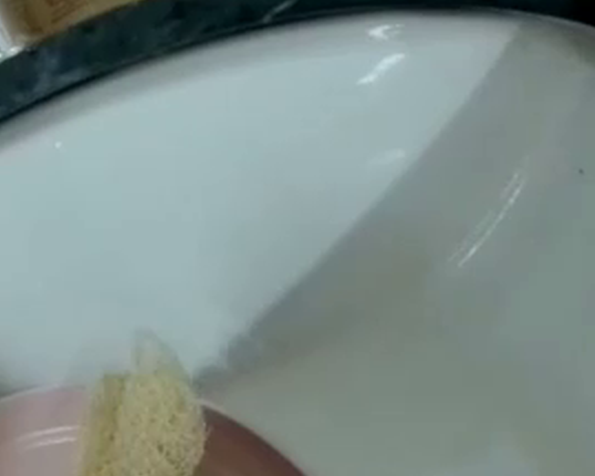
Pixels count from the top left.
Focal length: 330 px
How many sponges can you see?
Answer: Just one.
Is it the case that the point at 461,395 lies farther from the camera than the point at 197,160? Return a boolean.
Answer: True
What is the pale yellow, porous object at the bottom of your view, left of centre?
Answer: It looks like a sponge.
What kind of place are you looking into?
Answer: You are looking into a glossy white sink basin with a dark rim around it.
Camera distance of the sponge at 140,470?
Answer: Roughly 2.8 in.
